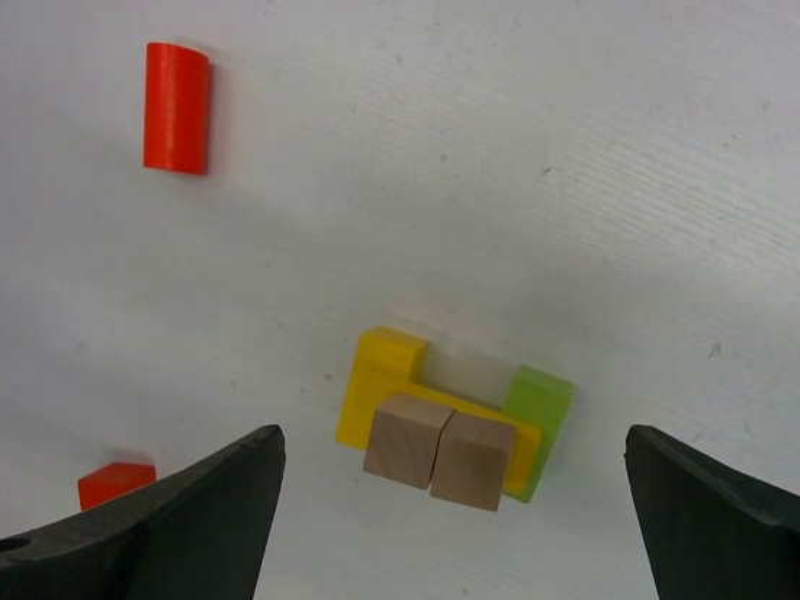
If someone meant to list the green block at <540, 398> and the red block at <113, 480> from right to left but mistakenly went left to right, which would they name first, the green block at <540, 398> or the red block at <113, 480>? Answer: the red block
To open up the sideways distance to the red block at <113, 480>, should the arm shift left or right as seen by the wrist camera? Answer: right
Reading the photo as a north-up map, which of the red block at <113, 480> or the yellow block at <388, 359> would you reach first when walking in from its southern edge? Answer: the red block
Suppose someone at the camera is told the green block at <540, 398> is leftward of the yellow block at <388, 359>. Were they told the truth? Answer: no
